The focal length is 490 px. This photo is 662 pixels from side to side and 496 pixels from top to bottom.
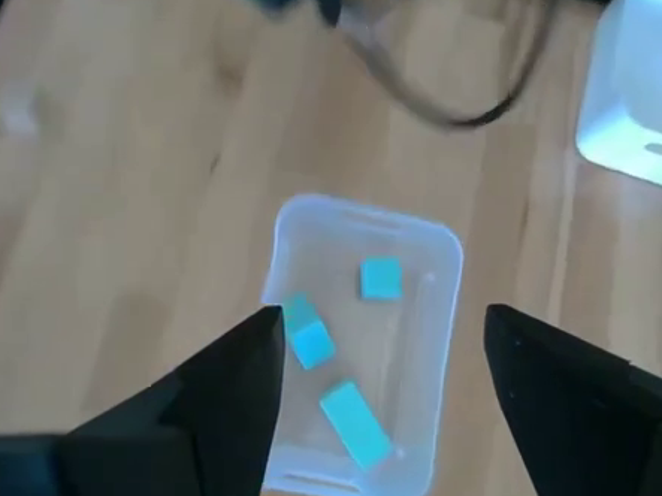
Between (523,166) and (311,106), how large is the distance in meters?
0.211

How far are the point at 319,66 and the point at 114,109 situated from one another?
0.194 m

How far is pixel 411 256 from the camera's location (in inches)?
16.04

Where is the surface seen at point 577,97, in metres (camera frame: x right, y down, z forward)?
(0.249, -0.152, 0.478)

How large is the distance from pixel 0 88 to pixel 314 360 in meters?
0.374

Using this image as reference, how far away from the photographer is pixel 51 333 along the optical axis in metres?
0.395

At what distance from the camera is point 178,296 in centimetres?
40.9

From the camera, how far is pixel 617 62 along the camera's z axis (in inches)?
16.81

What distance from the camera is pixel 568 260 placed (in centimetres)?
43.9

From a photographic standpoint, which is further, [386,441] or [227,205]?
[227,205]

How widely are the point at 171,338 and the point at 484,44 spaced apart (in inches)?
16.25

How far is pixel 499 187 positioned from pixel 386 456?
26.0 centimetres

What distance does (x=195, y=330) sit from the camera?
404mm

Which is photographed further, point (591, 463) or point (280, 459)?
point (280, 459)

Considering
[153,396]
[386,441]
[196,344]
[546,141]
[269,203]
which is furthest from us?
[546,141]

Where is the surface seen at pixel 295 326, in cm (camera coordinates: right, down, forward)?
(-2.8, 6.2, 38.4)

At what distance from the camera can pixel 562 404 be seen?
75 mm

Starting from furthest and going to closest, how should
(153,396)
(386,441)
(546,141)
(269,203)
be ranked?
(546,141)
(269,203)
(386,441)
(153,396)

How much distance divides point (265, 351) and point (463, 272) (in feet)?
1.219

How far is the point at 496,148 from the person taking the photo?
1.510ft

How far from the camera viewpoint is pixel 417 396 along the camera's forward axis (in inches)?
15.92

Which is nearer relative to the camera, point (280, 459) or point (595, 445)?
point (595, 445)

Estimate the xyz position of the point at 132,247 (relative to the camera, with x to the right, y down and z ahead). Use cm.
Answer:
(-17.0, -0.1, 41.6)
